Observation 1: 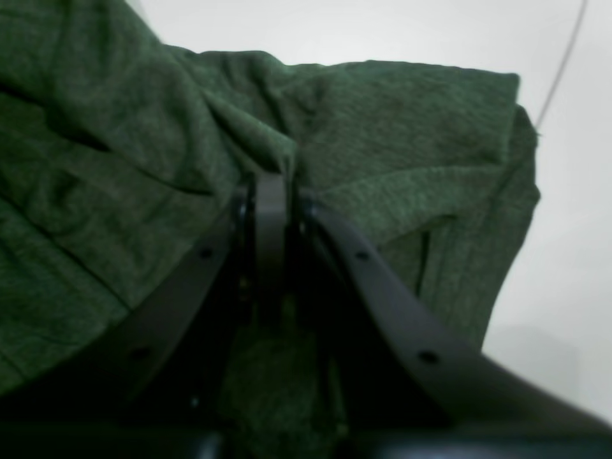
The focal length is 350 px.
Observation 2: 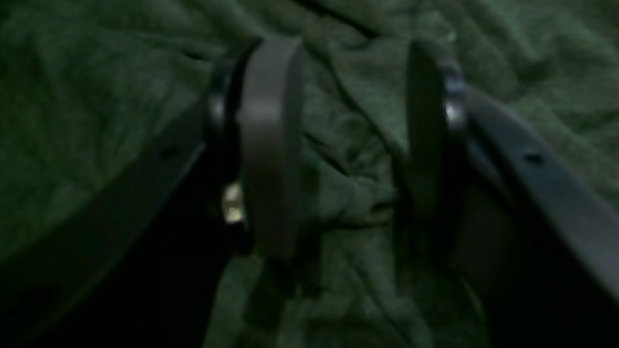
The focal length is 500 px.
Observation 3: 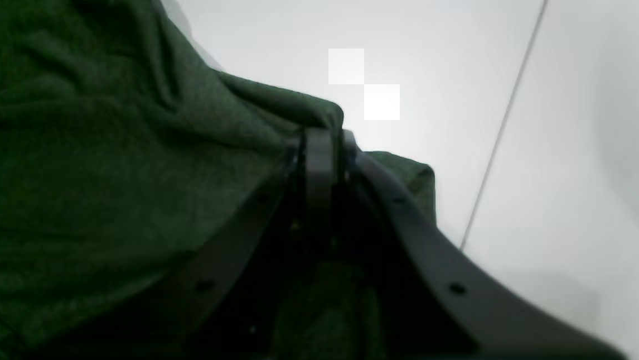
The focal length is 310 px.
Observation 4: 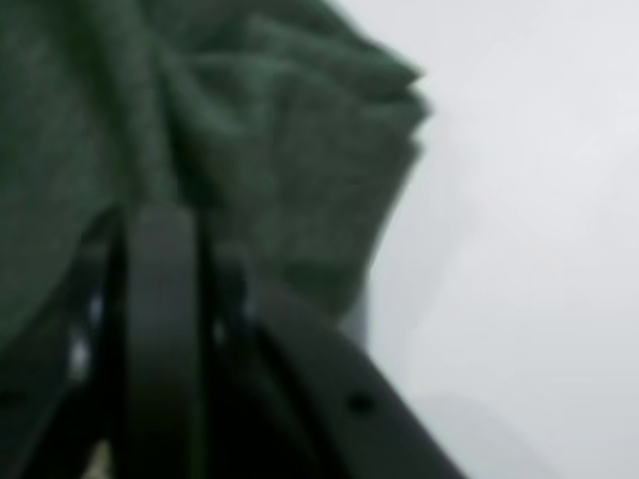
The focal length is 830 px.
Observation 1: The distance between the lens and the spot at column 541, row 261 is 15.6 centimeters.
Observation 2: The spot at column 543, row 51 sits 17.5 centimeters from the camera.
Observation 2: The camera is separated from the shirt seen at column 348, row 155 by 17.2 centimeters.
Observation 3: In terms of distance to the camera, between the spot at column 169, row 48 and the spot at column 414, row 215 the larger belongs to the spot at column 169, row 48.
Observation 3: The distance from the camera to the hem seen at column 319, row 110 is 13.3 centimeters.
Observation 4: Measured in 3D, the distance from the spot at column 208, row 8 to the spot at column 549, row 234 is 8.8 centimeters.
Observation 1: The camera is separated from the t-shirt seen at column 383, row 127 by 13.4 centimeters.
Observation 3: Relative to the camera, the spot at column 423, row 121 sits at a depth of 15.7 centimeters.
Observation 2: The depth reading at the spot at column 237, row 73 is 9.3 centimeters.
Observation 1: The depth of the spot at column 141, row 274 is 13.6 centimeters.
